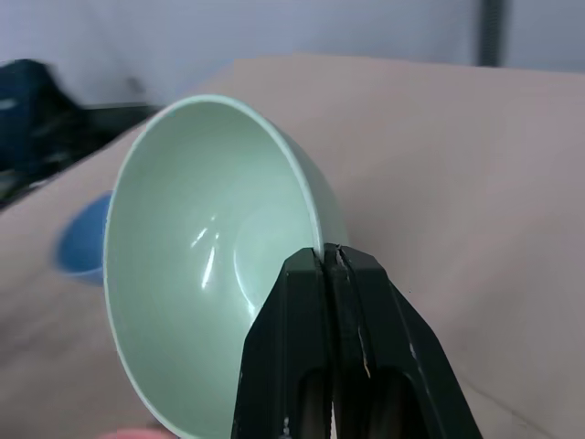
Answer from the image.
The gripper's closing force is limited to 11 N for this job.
Who's farther from the camera here, pixel x=218, y=376 or pixel x=349, y=412?
Pixel x=218, y=376

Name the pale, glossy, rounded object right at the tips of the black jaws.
A light green bowl

Is pixel x=308, y=330 more distant from the camera than 0.03 meters? Write 1 for yes and 0 for no.
1

quick q: pixel x=202, y=242 under 0.1 meters from the cam? Write 1 for yes and 0 for no.
0

How far into the scene is the green bowl at pixel x=202, y=265, counting from the camera?
0.181 meters

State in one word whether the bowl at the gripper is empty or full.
Empty

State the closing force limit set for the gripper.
11 N

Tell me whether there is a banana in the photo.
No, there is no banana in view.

